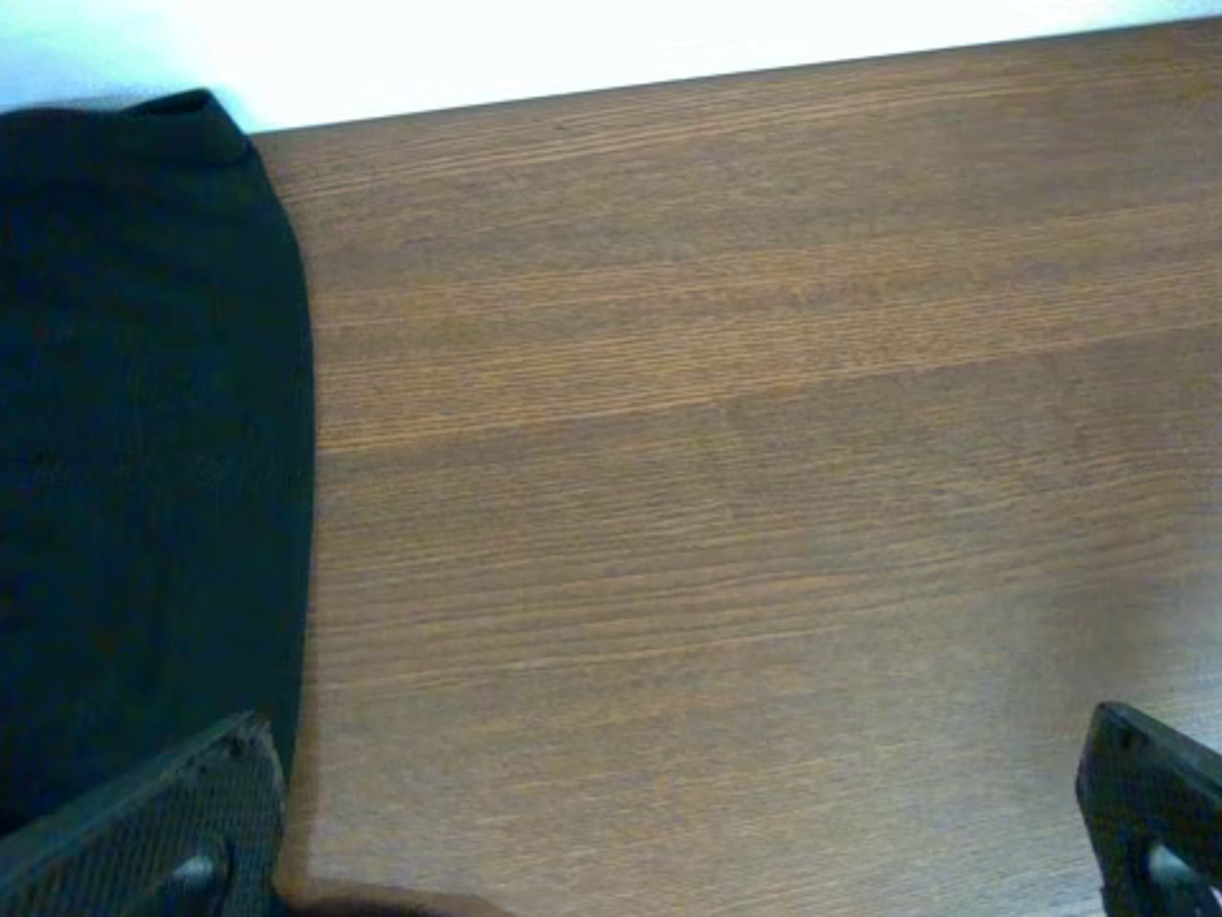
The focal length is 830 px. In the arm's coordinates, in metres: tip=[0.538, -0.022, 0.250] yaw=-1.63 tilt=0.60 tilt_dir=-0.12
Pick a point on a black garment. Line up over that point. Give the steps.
Black garment: pixel (92, 436)
Going straight down, the gripper lands at: (661, 625)
Gap right in the image ≈ -0.238 m
Gap up in the image ≈ 0.076 m
Image right, in the arm's axes = (cos(yaw), sin(yaw)) = (cos(-1.63), sin(-1.63)) = (-0.059, -0.998)
Image up, in the arm's axes = (-sin(yaw), cos(yaw)) = (0.998, -0.059)
Move = gap right × image right + gap up × image up = -0.238 × (-0.059, -0.998) + 0.076 × (0.998, -0.059) = (0.090, 0.233) m
New position = tip + move = (0.538, -0.022) + (0.090, 0.233) = (0.628, 0.211) m
Length of the move = √(0.090² + 0.233²) = 0.250 m
Lined up already (within 0.02 m)? 0.250 ≥ 0.02, so no
